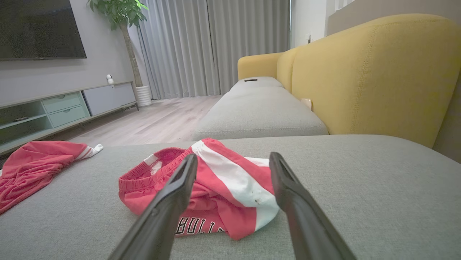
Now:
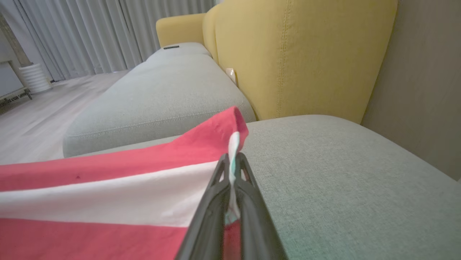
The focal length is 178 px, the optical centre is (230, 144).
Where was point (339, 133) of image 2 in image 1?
[402, 144]
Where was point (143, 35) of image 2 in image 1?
[225, 69]
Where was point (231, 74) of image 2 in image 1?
[307, 103]
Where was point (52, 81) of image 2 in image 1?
[151, 99]
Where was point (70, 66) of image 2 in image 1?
[166, 90]
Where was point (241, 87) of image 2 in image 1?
[317, 112]
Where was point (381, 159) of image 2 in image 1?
[430, 159]
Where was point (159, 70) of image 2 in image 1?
[249, 97]
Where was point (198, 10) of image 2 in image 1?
[274, 50]
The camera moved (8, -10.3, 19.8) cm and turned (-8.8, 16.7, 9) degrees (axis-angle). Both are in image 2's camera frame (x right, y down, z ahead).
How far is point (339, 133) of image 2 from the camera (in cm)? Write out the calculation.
Same point in image 1: (402, 144)
Lens distortion: too large to triangulate
Depth by eye ≈ 29.2 cm
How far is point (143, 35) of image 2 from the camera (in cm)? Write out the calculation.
Same point in image 1: (225, 69)
Lens distortion: small
With the camera's turn undone = (225, 69) rotated by (8.8, -16.7, -9) degrees = (152, 34)
Parallax in x = 152 - 143 = 9 px, too small to triangulate
Depth by eye ≈ 299.6 cm
